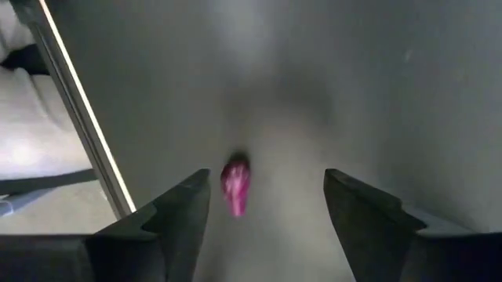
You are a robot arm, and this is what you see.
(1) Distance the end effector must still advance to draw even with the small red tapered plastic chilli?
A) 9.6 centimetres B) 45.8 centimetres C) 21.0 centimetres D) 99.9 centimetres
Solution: A)
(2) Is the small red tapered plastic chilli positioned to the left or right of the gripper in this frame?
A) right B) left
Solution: B)
